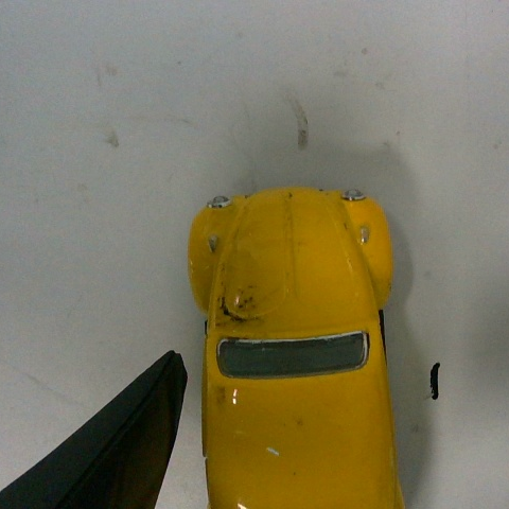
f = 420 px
Input: Which way should the end effector shift to line up with the yellow toy car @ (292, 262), left or right?
Output: left
Input: How far above or below the gripper's pointing line is the yellow toy car in the wrist camera image? I need it in inches.
Output: 1.0 inches up
